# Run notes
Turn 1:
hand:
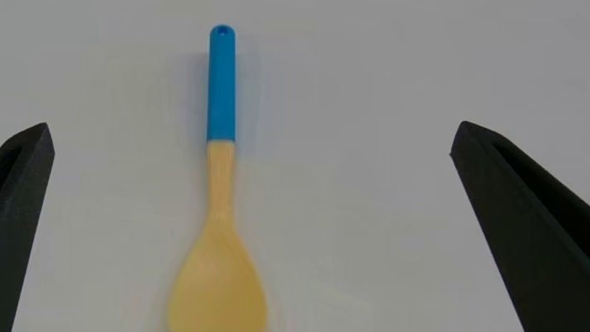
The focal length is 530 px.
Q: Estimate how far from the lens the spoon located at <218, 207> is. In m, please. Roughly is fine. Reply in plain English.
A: Around 0.25 metres.
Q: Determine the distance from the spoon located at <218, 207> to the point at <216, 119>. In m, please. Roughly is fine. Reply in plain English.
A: My estimate is 0.05 metres.
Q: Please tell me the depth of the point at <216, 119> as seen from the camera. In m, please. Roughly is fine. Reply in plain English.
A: I'd say 0.26 metres.
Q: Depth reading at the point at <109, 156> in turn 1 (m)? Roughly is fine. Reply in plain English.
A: 0.26 metres.
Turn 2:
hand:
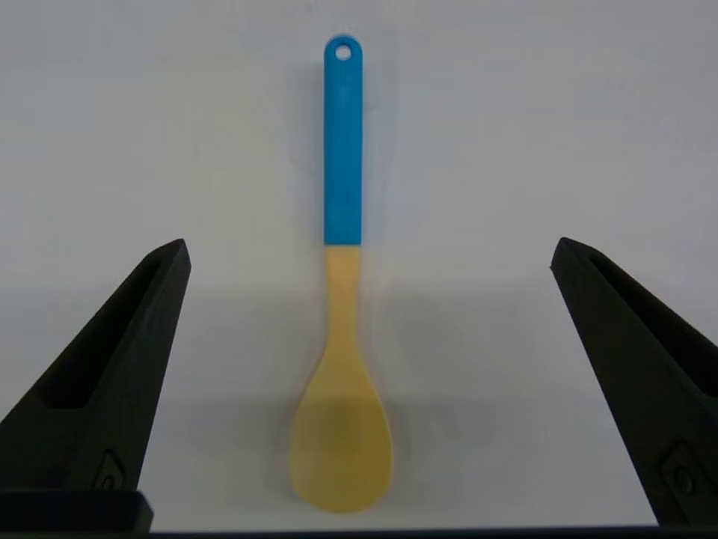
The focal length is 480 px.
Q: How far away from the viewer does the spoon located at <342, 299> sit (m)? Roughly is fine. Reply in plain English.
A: 0.19 metres or so.
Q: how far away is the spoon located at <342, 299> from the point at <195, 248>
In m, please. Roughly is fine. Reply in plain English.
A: I get 0.06 metres.
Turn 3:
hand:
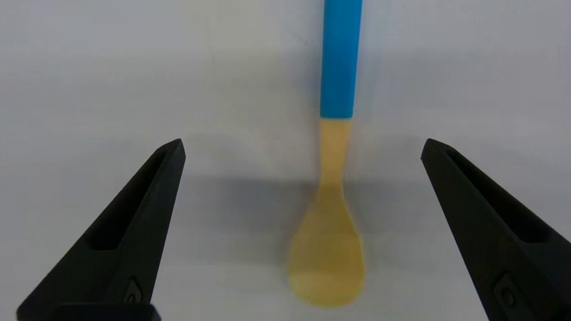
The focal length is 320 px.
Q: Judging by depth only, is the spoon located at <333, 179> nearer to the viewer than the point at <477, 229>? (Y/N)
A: N
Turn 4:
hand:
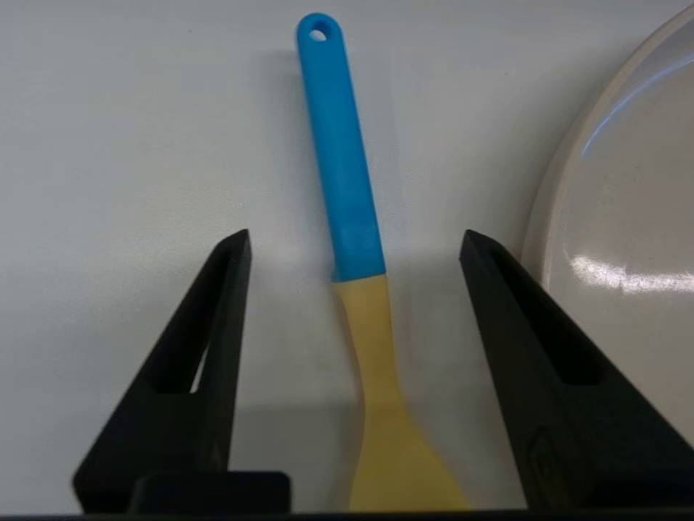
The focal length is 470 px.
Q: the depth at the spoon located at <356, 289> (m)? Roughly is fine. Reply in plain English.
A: Roughly 0.14 metres from the viewpoint.
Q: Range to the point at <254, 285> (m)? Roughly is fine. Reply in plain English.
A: Maybe 0.15 metres.
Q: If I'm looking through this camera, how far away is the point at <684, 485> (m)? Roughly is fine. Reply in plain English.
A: 0.07 metres from the camera.
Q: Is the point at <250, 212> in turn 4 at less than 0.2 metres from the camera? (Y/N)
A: Y
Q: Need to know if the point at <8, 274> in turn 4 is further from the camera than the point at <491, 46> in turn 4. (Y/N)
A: N
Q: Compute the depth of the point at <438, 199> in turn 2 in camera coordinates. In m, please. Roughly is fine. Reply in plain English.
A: Estimated at 0.20 metres.
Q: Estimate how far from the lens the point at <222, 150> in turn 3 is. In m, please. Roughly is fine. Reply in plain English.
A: I'd estimate 0.16 metres.
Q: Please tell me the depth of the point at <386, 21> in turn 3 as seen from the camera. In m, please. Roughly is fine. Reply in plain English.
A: Roughly 0.14 metres from the viewpoint.
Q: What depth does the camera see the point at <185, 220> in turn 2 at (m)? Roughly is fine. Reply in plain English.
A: Depth: 0.20 metres.
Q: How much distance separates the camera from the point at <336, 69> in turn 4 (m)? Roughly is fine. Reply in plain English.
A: I'd estimate 0.14 metres.
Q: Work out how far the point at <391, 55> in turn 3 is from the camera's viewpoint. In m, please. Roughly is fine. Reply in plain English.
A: Depth: 0.14 metres.
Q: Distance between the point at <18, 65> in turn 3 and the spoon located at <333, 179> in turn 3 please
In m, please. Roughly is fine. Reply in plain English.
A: Roughly 0.17 metres in a straight line.
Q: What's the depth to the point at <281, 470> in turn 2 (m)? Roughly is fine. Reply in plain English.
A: 0.20 metres.
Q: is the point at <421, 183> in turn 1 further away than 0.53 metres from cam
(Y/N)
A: N
